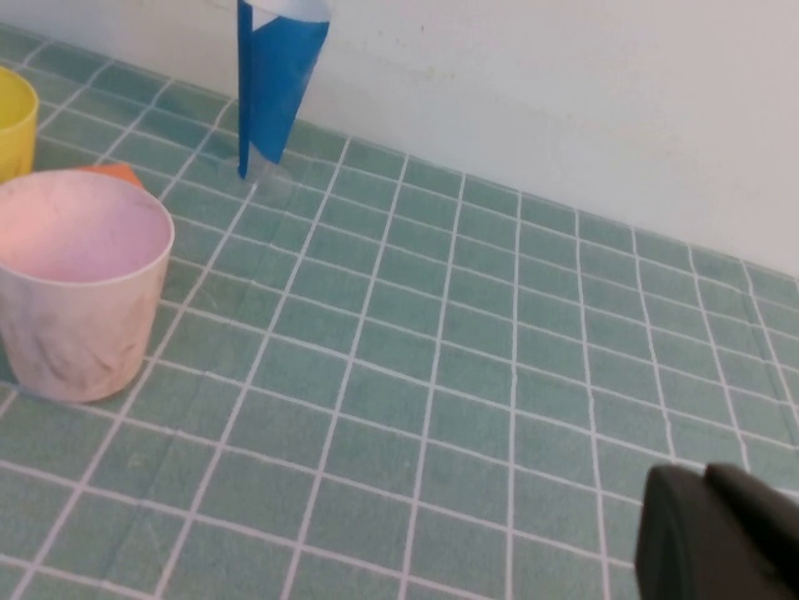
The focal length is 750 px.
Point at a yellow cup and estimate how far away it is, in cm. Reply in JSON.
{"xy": [20, 100], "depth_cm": 40.0}
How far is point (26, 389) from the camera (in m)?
0.364
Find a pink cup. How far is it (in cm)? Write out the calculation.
Location: (88, 238)
Edges: (87, 173), (87, 400)
Apparent size = 400 - 173 = 227 px
Physical size ~ 10.7 cm
Depth = focal length * physical size / apparent size = 750 * 10.7 / 227 = 35.4 cm
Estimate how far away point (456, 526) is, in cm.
37.7
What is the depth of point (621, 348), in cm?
52.0
